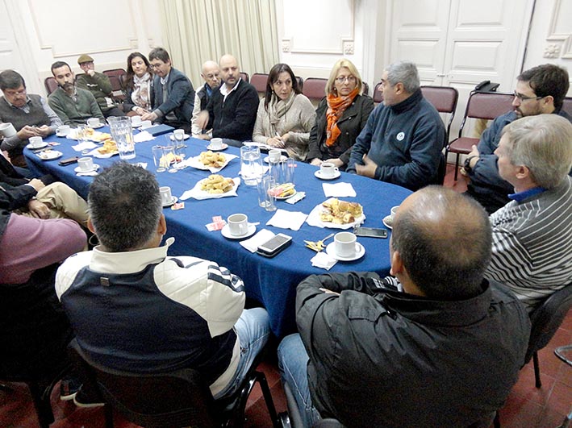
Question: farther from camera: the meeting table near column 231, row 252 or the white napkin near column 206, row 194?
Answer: The white napkin

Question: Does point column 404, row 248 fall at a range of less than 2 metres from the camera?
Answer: Yes

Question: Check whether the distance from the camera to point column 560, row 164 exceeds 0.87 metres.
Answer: Yes

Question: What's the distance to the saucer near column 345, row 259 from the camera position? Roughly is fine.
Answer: 1.8 metres

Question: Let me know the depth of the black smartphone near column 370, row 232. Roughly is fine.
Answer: 1.9 metres

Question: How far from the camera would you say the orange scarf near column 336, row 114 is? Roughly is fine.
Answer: 3.2 metres

